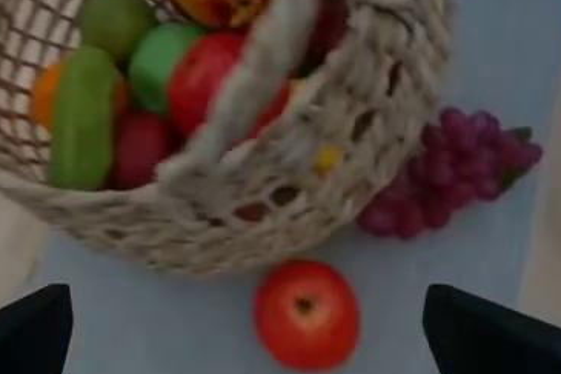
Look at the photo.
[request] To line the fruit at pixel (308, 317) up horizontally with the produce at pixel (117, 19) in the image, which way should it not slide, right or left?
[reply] Right
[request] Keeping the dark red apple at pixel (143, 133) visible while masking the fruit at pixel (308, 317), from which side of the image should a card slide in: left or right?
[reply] Right
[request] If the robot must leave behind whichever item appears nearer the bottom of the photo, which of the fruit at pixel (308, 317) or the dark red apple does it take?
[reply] The dark red apple
